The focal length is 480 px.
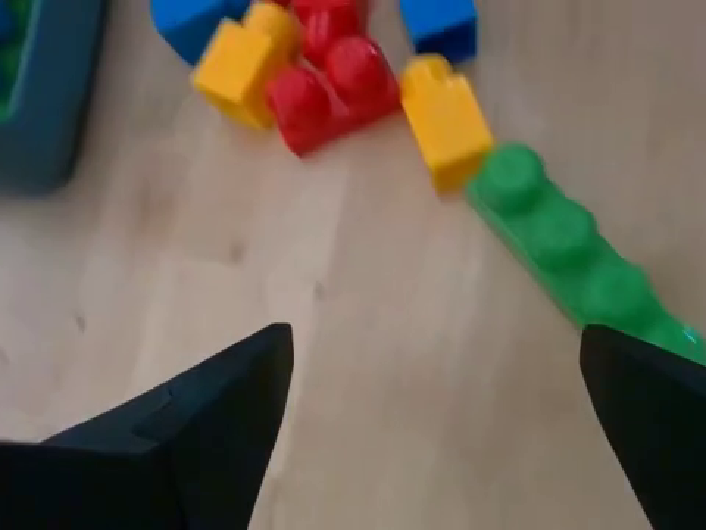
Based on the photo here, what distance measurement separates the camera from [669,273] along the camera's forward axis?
0.204m

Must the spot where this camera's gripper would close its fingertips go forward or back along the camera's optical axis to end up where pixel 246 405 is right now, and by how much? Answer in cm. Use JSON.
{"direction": "back", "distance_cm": 2.6}

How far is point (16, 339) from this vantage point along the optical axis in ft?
0.928

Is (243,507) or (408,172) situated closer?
(243,507)

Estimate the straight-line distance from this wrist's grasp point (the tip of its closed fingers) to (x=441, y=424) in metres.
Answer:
0.124

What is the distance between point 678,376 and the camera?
7.3cm

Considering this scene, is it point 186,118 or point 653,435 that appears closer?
point 653,435

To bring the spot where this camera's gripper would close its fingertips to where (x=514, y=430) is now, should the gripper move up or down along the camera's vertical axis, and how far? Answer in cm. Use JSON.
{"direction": "down", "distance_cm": 5.5}

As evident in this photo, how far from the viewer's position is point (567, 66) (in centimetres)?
23.1

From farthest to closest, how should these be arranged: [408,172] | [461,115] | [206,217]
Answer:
[206,217] → [408,172] → [461,115]

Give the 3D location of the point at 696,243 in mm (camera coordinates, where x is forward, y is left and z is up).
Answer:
(203, -156, 10)

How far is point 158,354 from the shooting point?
25.9cm

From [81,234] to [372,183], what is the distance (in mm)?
171

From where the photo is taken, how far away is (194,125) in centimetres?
27.8

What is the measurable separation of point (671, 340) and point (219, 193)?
226 mm

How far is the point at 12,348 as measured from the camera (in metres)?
0.282

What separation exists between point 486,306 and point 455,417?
0.053 meters

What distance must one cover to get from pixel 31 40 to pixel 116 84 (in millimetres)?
52

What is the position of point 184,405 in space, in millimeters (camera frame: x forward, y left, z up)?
(70, 24, -20)

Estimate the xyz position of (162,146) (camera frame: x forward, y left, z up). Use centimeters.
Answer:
(28.1, 10.8, 6.7)

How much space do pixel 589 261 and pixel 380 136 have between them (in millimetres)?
123

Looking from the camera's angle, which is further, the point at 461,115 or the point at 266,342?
the point at 461,115

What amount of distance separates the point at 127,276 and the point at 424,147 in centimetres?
17.7

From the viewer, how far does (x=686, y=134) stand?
0.212 meters

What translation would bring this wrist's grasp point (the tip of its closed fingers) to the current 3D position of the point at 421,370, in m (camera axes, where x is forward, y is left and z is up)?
(0.116, -0.014, -0.030)

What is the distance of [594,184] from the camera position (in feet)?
0.717

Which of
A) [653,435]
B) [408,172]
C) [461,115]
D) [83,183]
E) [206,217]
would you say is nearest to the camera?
[653,435]
